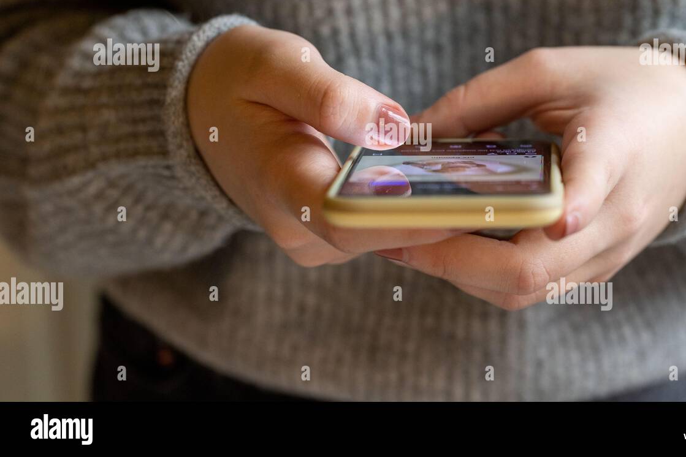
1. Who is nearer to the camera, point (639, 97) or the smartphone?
The smartphone.
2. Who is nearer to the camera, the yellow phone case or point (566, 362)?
The yellow phone case.
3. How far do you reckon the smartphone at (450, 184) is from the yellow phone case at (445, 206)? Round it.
Approximately 2cm.
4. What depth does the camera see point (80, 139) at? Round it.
Approximately 45cm.
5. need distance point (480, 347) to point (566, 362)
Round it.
Approximately 4cm.
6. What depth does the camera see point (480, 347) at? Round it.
Approximately 48cm.
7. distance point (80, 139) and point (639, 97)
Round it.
Approximately 23cm.
